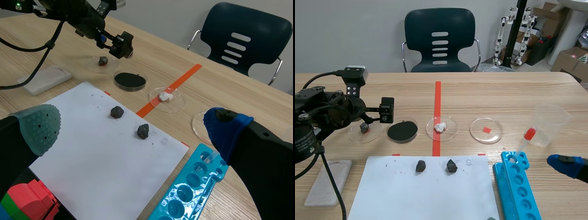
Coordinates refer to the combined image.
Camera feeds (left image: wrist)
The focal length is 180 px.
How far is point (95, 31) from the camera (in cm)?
39.4
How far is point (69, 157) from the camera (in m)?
0.304
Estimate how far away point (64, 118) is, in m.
0.363
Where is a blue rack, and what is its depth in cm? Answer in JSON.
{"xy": [192, 188], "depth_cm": 22.1}
